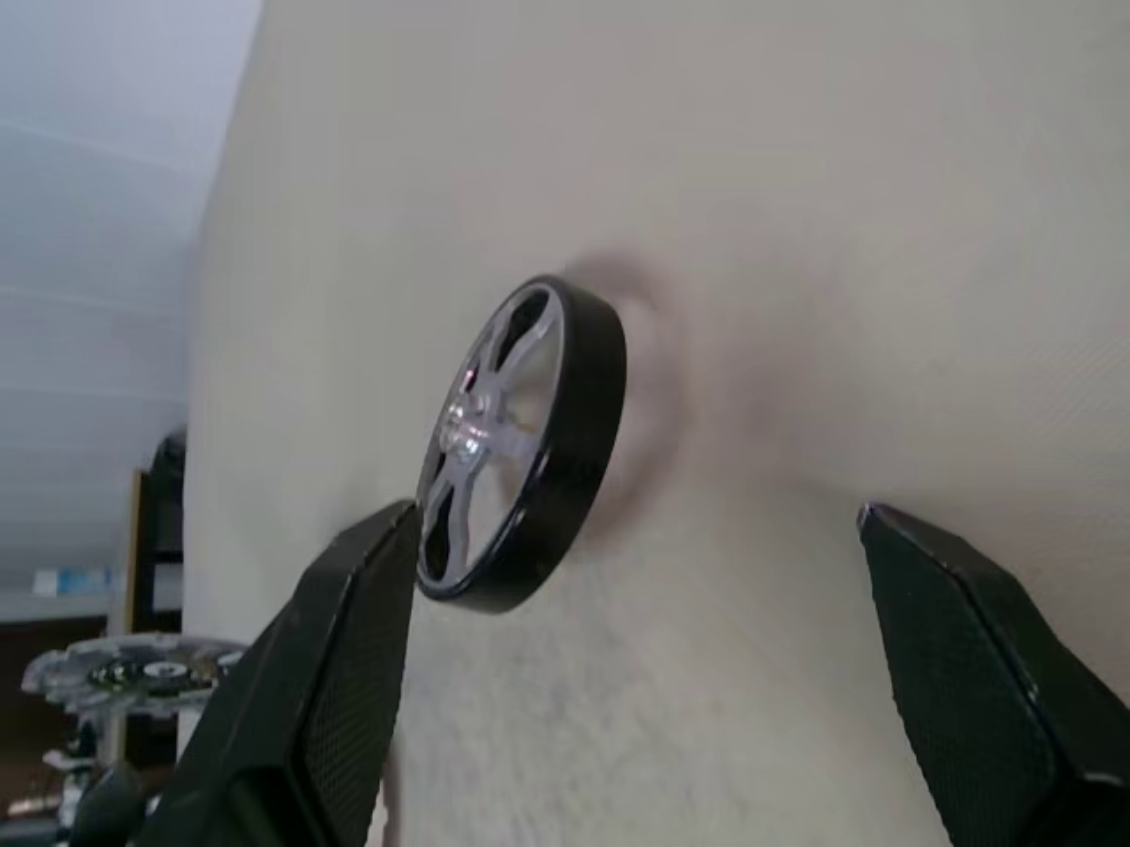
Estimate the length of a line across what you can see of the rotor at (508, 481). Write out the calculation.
Actual span ≈ 6.6 cm
Edge pixels: (468, 605), (574, 285)
Span in the image = √((574 - 468)² + (605 - 285)²) = 337 px
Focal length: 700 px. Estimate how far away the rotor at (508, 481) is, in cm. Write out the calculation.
Distance = focal length · actual span / span in the image = 700 · 6.6 / 337 = 13.7 cm
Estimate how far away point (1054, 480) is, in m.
0.089
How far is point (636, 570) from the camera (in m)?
0.145
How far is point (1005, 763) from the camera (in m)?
0.068
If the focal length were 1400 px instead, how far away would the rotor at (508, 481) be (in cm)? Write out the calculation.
Distance = focal length · actual span / span in the image = 1400 · 6.6 / 337 = 27.4 cm
